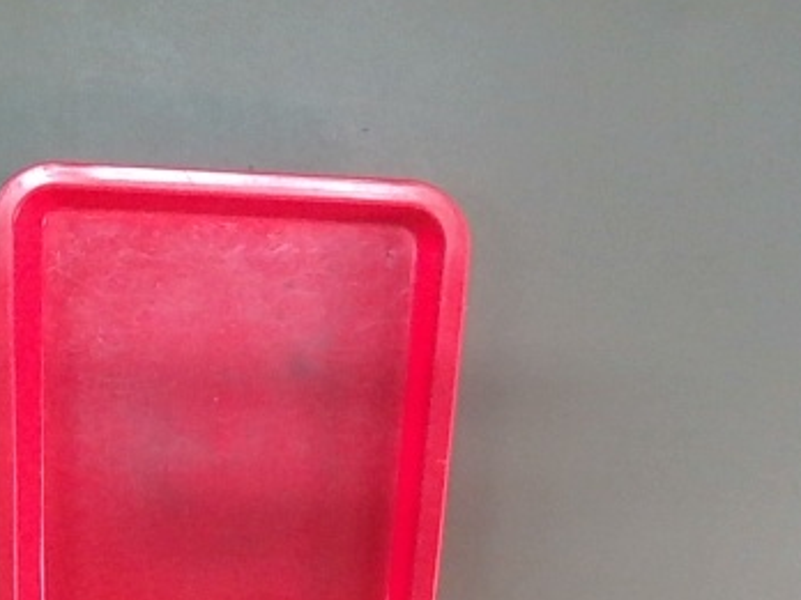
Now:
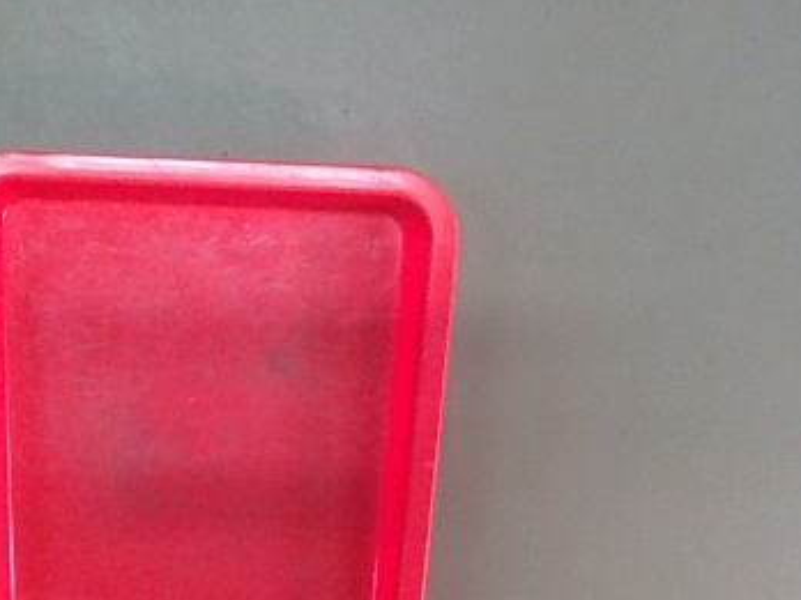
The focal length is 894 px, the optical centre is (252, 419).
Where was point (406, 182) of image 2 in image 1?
[421, 195]
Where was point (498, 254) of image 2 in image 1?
[507, 264]
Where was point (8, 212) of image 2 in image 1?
[47, 220]
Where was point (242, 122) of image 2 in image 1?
[268, 139]
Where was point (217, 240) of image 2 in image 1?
[243, 248]
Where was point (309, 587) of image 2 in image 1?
[325, 581]
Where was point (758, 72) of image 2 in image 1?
[752, 96]
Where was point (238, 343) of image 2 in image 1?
[260, 346]
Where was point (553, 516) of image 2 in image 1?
[559, 515]
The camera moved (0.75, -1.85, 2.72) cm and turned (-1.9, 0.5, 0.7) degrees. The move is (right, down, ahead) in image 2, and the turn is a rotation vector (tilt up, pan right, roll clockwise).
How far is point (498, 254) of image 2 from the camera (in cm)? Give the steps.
Match in image 1: (507, 264)
Lens distortion: small
Corrected for the turn = (507, 264) rotated by (1.9, -0.5, -0.7) degrees = (498, 231)
Parallax in y = 231 - 254 = -23 px
Pixels from centre = 231 - 419 = -188 px
Depth = (focal length * move down - pixels from centre * move ahead) / parallax = (894 * (-1.85) - (-188) * 2.72) / (-23) = (-1653.9 - (-511.36)) / (-23) = -1142.54 / (-23) = 49.7 cm
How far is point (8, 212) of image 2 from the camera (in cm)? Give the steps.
Match in image 1: (47, 220)
Lens distortion: small
Corrected for the turn = (47, 220) rotated by (1.9, -0.5, -0.7) degrees = (34, 191)
Parallax in x = 34 - 8 = 26 px
Pixels from centre = 34 - 252 = -218 px
Depth = (focal length * move right - pixels from centre * move ahead) / parallax = (894 * 0.75 - (-218) * 2.72) / 26 = (670.5 - (-592.96)) / 26 = 1263.46 / 26 = 48.6 cm
